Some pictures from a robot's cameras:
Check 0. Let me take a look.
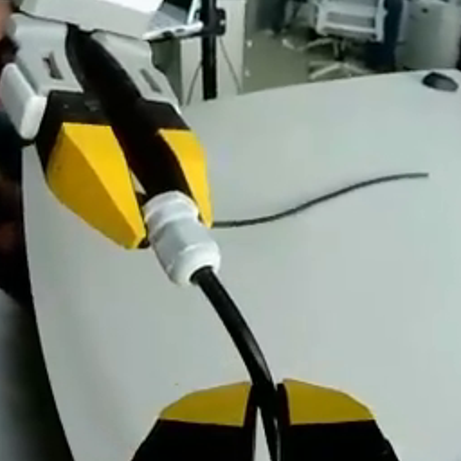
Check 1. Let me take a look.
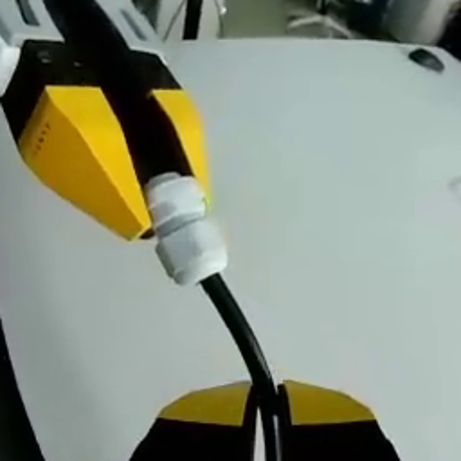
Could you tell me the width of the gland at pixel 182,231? Approx. 0.7 inches
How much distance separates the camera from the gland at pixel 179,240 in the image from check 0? Approx. 4.7 inches
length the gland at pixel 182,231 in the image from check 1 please Approx. 1.2 inches
